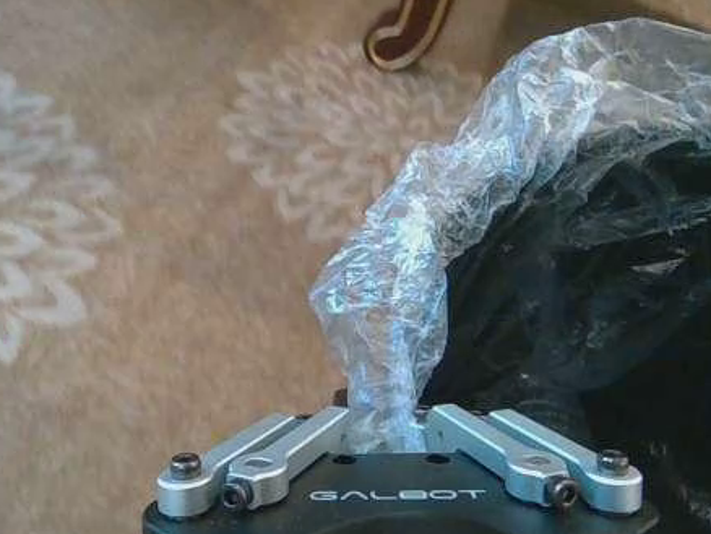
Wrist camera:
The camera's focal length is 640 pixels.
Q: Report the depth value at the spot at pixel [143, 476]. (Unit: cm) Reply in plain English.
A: From where the picture was taken, the spot at pixel [143, 476] is about 46.1 centimetres away.
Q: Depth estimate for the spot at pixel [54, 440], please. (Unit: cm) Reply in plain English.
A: The camera sees the spot at pixel [54, 440] at a depth of 46.0 centimetres.
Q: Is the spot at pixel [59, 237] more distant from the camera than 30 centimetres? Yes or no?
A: yes
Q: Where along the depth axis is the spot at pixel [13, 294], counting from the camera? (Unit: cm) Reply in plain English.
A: In camera coordinates, the spot at pixel [13, 294] has a depth of 52.4 centimetres.
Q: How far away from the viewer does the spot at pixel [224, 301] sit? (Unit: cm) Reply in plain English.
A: The camera depth at the spot at pixel [224, 301] is 57.7 centimetres.
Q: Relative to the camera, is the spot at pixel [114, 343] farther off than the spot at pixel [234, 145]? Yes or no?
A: no
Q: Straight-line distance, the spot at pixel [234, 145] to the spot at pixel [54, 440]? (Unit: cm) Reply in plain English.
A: The spot at pixel [234, 145] and the spot at pixel [54, 440] are 37.2 centimetres apart.
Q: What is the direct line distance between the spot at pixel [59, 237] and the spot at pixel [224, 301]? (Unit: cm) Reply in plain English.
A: The distance from the spot at pixel [59, 237] to the spot at pixel [224, 301] is 16.0 centimetres.
